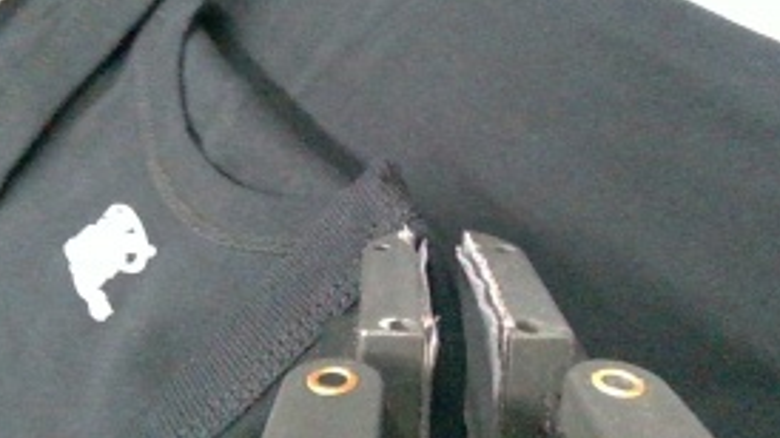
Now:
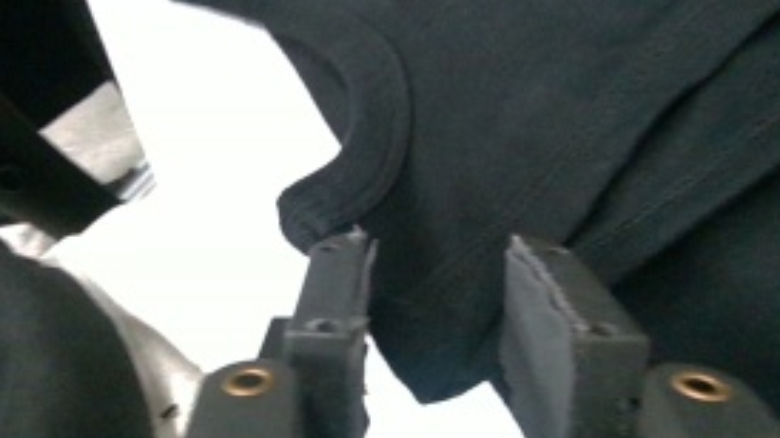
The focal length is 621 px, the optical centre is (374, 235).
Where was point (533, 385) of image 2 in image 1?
on the gripper
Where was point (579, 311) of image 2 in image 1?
on the gripper
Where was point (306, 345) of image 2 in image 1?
on the gripper
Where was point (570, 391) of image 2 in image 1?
on the gripper
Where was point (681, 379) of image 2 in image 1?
on the gripper
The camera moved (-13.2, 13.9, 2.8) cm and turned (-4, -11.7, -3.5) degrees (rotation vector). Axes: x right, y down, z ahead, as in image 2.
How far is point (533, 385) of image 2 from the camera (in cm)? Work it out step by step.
In image 1: it moves with the camera, so can't triangulate
Estimated depth: about 8.7 cm
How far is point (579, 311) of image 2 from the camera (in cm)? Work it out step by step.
In image 1: it moves with the camera, so can't triangulate
Estimated depth: about 7.8 cm
